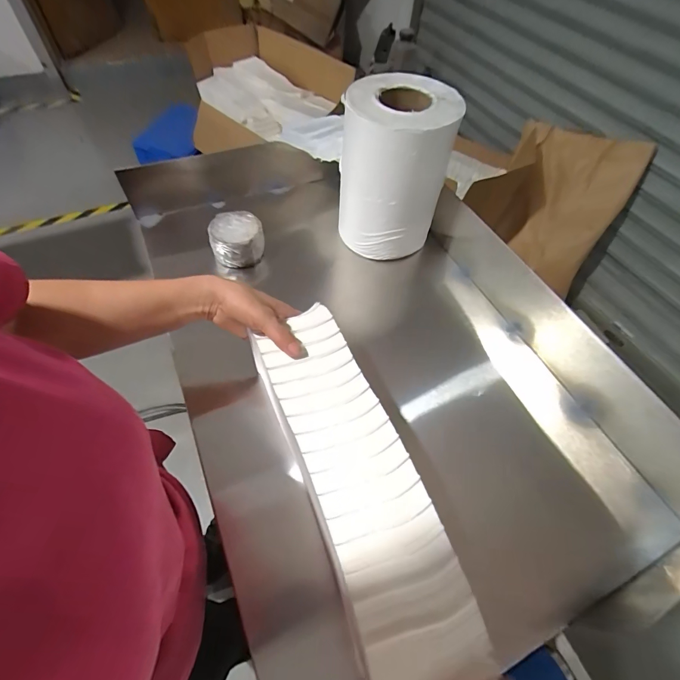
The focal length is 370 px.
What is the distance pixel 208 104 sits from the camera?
1781mm

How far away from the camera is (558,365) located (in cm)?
54.7

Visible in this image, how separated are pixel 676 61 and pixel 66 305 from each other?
1.700 m

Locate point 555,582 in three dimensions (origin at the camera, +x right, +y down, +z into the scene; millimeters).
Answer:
(300, 338, 517)

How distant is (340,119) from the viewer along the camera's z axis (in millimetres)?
649

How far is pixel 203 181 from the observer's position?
0.739 meters

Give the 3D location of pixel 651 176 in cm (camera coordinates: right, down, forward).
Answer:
(113.6, -59.7, 135.0)

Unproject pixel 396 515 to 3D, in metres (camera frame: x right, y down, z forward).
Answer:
(0.051, 0.160, 0.338)

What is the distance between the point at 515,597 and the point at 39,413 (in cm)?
62.8

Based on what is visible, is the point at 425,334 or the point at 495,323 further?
the point at 425,334

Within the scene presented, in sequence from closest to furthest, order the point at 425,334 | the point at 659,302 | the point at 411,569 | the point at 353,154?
the point at 411,569 < the point at 353,154 < the point at 425,334 < the point at 659,302

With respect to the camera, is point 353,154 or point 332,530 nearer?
point 332,530

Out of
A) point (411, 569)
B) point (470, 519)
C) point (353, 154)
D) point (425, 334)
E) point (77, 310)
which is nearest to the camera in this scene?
point (411, 569)

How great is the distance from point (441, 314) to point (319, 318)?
299mm

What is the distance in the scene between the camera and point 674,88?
3.872 ft

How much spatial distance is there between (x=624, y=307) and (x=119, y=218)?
97.98 inches

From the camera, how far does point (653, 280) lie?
58.77 inches

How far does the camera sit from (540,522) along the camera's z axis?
549mm

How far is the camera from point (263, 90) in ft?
5.630

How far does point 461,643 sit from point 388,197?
528mm

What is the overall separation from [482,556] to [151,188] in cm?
89.1

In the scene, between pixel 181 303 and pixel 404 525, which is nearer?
pixel 404 525

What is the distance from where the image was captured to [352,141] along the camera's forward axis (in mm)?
520
